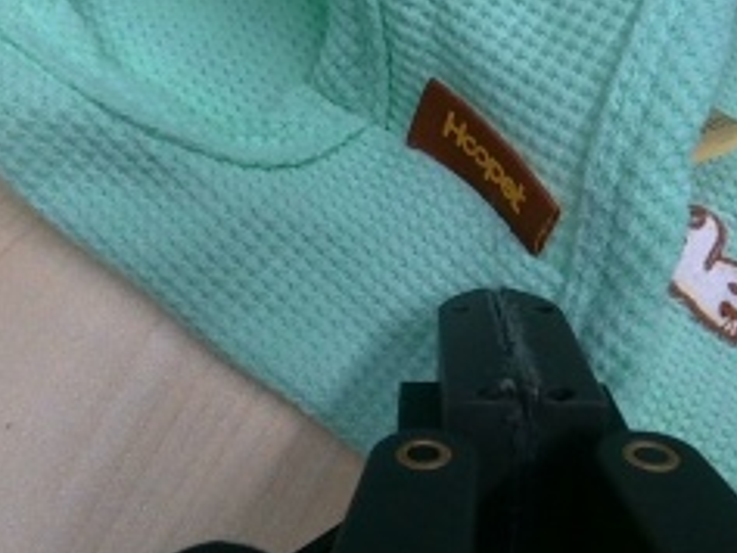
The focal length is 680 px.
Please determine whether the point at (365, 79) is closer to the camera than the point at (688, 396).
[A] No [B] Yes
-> [A]
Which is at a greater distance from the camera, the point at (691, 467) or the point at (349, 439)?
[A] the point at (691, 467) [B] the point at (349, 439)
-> [B]
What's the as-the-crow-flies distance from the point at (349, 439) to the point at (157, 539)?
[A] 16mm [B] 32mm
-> [B]
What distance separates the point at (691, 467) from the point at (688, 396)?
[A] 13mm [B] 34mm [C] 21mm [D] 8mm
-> [B]
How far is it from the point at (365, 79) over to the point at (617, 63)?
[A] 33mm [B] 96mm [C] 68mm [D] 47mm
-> [D]
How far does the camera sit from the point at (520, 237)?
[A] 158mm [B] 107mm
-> [B]
